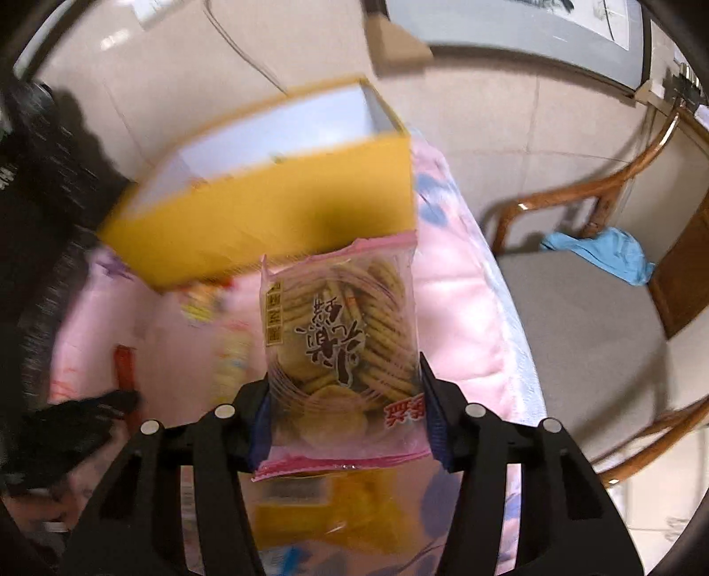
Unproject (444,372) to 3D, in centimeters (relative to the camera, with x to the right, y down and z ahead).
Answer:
(6.7, 5.9, 18.3)

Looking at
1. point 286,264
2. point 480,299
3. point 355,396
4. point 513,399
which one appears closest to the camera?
point 355,396

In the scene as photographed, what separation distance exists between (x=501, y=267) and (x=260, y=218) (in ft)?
1.586

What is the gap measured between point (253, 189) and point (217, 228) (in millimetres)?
55

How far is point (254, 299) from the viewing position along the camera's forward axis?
0.253 m

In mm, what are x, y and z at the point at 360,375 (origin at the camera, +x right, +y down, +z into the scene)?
(3, 32, 99)

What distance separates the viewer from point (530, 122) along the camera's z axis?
1.256 feet

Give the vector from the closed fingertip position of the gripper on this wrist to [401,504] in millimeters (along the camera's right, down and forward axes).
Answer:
(32, 104, 7)

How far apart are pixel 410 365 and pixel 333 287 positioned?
1.80 inches

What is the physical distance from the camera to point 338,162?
17.3 centimetres

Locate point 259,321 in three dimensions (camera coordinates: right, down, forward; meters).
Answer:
(-0.084, 0.029, 0.239)

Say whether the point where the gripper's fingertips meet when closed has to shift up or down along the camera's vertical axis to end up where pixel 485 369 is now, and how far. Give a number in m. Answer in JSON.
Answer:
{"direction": "down", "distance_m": 0.021}

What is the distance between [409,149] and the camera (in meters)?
0.166

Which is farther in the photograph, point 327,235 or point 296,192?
point 327,235

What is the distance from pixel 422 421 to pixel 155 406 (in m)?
0.262

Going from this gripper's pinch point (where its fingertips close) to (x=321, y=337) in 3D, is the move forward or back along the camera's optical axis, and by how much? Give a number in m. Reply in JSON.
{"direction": "back", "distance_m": 0.020}

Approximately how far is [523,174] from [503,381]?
1.787ft

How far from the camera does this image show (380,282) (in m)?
0.114

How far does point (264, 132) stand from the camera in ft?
1.114

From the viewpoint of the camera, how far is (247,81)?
1.049ft

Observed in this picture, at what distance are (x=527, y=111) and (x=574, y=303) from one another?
393 millimetres

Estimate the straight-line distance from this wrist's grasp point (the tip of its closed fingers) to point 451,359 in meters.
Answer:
0.093

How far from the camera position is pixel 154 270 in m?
0.247

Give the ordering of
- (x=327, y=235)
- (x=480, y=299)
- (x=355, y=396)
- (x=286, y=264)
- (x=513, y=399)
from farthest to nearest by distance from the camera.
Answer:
1. (x=286, y=264)
2. (x=327, y=235)
3. (x=480, y=299)
4. (x=513, y=399)
5. (x=355, y=396)

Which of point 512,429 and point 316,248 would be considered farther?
point 316,248

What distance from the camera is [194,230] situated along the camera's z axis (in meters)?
0.208

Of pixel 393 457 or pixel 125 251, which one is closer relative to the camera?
pixel 393 457
